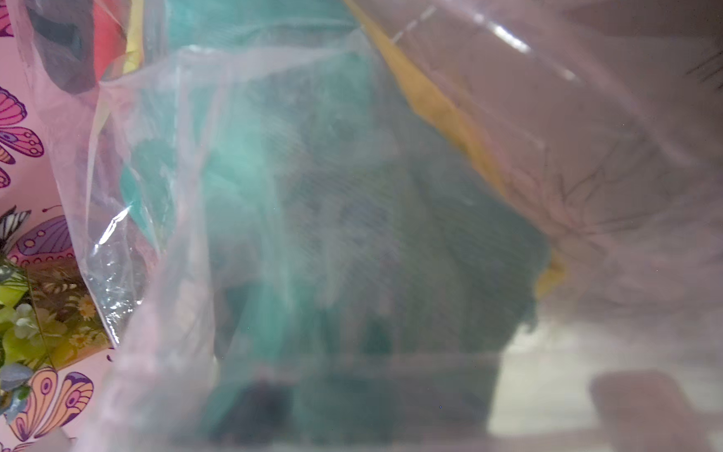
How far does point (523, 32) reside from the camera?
101 mm

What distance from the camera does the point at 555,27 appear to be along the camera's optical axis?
3.78 inches

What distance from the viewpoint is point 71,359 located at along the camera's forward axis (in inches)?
15.76

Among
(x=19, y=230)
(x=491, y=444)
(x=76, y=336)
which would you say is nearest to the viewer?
(x=491, y=444)

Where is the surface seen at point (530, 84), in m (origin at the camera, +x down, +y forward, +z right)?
(-0.047, 0.103, 0.060)

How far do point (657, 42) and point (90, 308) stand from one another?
612 millimetres

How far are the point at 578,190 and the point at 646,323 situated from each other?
0.05 m

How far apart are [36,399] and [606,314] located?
789 millimetres

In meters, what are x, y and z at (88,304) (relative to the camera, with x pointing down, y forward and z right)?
(0.112, 0.400, -0.417)

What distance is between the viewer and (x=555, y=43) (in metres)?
0.10

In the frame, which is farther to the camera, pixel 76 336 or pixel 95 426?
pixel 76 336

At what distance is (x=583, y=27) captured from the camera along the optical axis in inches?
3.63

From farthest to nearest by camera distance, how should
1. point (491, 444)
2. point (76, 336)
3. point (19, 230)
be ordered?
point (19, 230) > point (76, 336) > point (491, 444)

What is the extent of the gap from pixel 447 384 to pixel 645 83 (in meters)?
0.11

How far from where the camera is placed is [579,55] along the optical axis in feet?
0.31

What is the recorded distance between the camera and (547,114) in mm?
101

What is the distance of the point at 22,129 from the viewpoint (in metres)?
0.45

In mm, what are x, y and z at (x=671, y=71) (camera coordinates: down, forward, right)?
(-40, 83, 87)

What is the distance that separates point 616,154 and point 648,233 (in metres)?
0.03

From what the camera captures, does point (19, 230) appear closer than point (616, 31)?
No

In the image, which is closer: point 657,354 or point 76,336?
point 657,354

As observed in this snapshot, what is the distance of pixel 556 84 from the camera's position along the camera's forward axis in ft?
0.32

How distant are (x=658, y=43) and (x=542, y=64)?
0.03 meters
